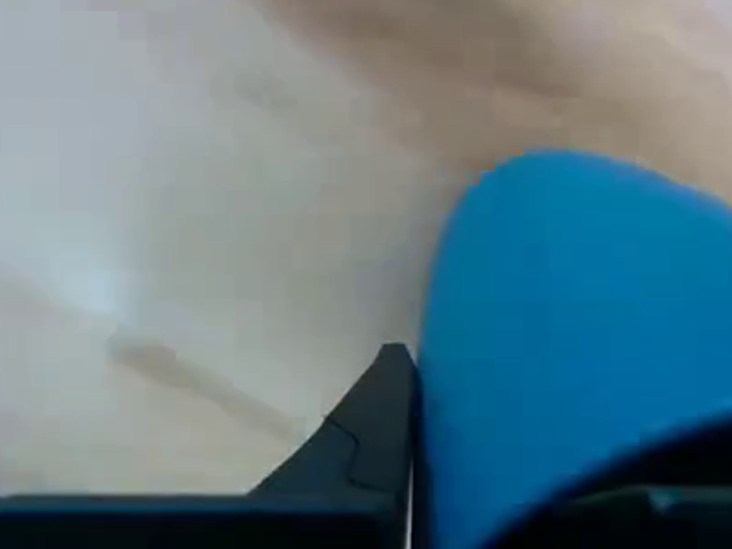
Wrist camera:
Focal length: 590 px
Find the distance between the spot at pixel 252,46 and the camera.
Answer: ~14.7 cm
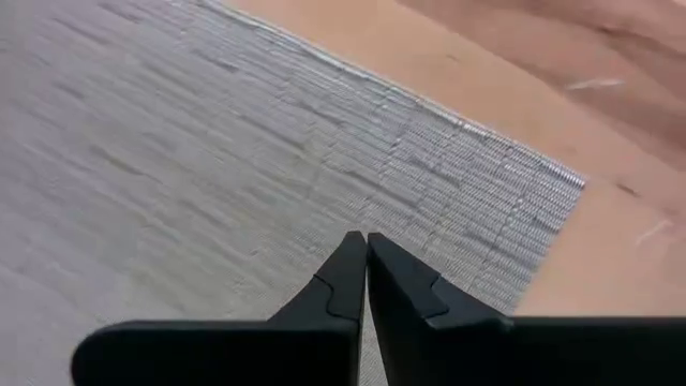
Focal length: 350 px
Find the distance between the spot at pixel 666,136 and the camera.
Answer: ~13.3 cm
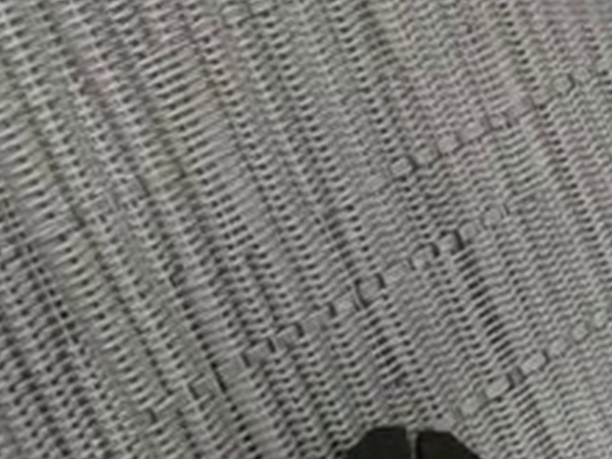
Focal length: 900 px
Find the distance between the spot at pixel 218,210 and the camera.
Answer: ~10.7 cm
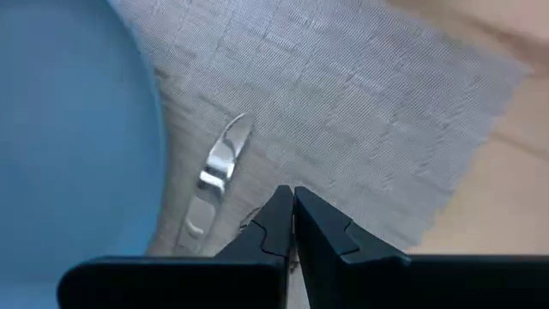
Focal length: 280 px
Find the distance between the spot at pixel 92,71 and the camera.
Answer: ~19.7 cm
